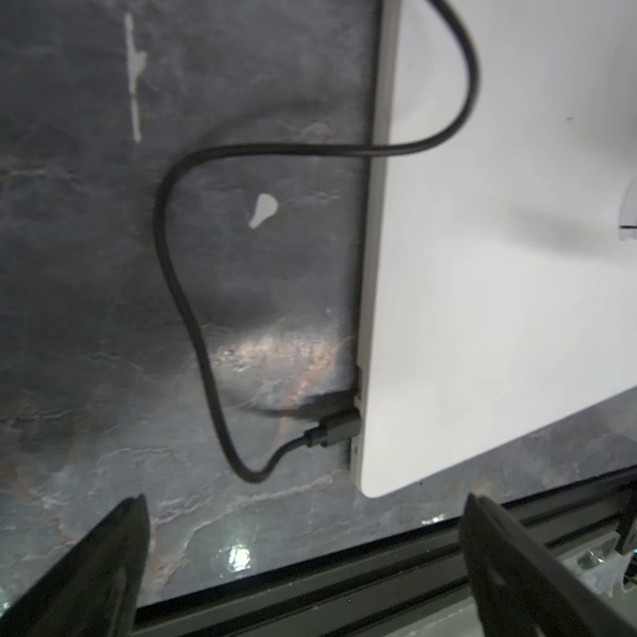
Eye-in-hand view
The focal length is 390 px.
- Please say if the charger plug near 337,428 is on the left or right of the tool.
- Right.
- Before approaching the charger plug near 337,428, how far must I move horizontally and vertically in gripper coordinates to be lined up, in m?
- 0.013 m right and 0.021 m down.
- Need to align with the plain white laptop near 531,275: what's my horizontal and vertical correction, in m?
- 0.100 m right and 0.019 m up.
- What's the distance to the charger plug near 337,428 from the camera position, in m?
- 0.147 m.
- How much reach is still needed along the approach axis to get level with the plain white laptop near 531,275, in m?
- 0.091 m.
